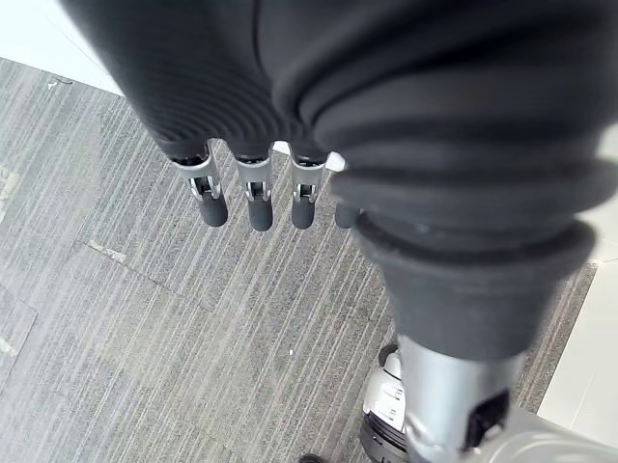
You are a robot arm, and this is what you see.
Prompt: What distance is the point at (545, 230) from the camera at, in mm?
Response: roughly 68 millimeters

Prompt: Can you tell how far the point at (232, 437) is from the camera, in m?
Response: roughly 0.549 meters

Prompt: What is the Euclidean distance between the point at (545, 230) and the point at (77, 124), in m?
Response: roughly 0.911 meters

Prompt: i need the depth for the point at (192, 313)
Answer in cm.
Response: roughly 58.7 centimeters

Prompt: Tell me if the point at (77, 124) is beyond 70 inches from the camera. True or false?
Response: false

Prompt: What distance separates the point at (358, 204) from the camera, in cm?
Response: roughly 7.5 centimeters

